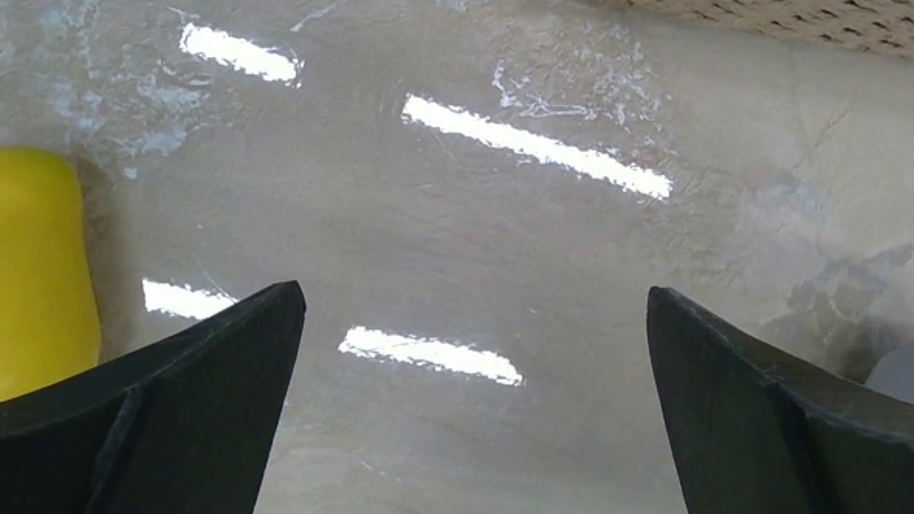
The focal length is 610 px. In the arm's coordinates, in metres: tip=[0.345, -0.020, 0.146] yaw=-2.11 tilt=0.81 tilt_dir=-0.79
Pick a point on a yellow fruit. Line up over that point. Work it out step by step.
Yellow fruit: pixel (50, 325)
Spot straight below the gripper: (409, 235)
Error right in the picture: about -0.127 m
Error up in the picture: about -0.024 m
Picture right, in the arm's axes = (cos(yaw), sin(yaw)) = (cos(-2.11), sin(-2.11)) = (-0.513, -0.858)
Picture up, in the arm's axes = (-sin(yaw), cos(yaw)) = (0.858, -0.513)
Move = error right * picture right + error up * picture up = -0.127 * (-0.513, -0.858) + (-0.024) * (0.858, -0.513) = (0.045, 0.121) m
Goal = tip + move = (0.345, -0.020) + (0.045, 0.121) = (0.390, 0.101) m
Length of the move = sqrt(0.045^2 + 0.121^2) = 0.129 m
Lined up before the move (within 0.02 m)? 0.129 >= 0.02, so no
